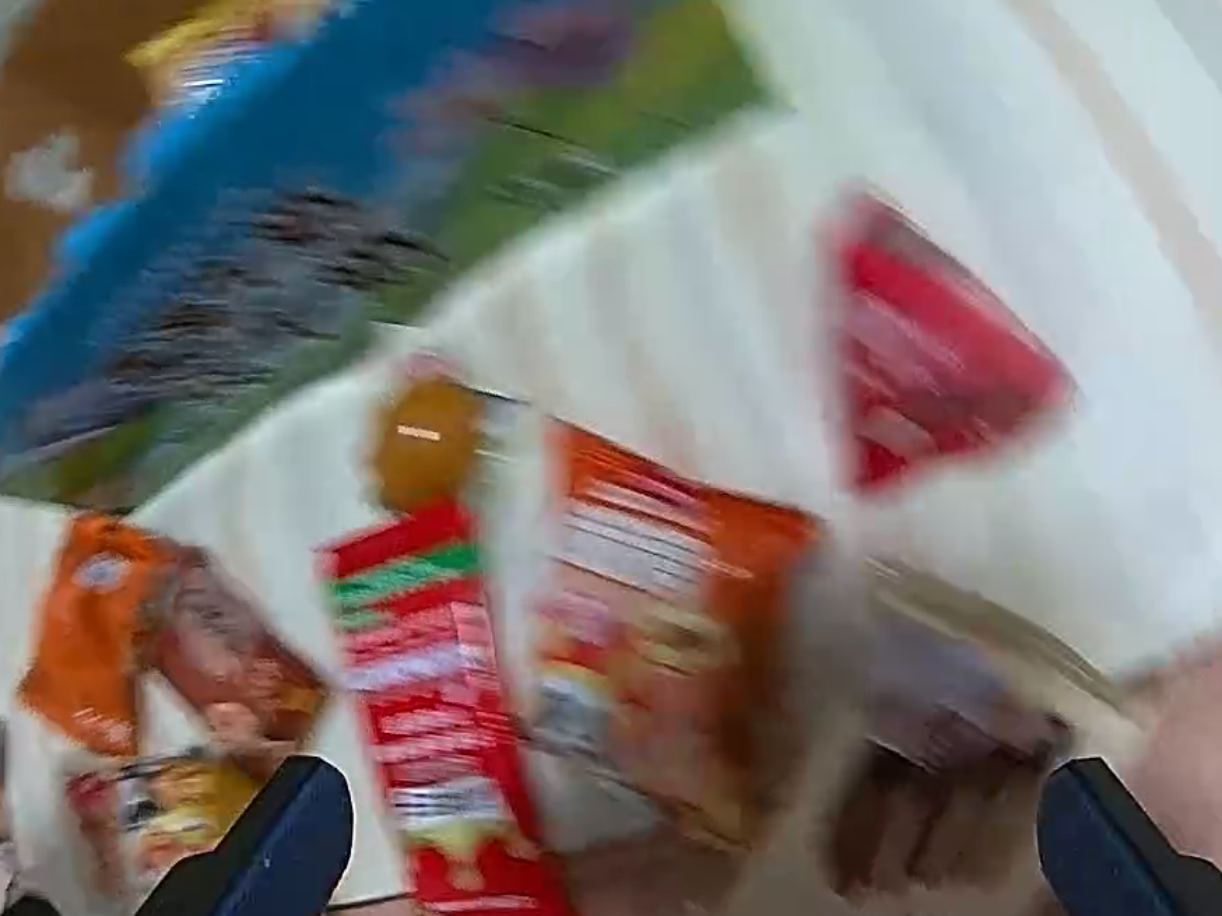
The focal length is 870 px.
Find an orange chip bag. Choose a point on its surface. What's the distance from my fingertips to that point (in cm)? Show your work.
Where the fingertips would meet: pixel (702, 759), depth ~ 12.9 cm
Orange chip bag: pixel (670, 576), depth ~ 20.8 cm
Forward = object depth - fingertip depth = 20.8 - 12.9 = 7.9 cm
Right of the fingertips ~ -0.7 cm
Down from the fingertips ~ -2.3 cm
Total distance = sqrt(forward**2 + right**2 + down**2) = sqrt(7.9**2 + (-0.7)**2 + (-2.3)**2) = 8.3 cm
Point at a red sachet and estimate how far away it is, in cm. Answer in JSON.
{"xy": [943, 375], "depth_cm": 17.9}
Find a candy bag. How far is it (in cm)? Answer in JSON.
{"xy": [406, 583], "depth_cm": 24.3}
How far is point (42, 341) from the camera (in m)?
0.189
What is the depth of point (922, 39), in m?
0.191
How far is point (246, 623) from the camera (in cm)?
26.7
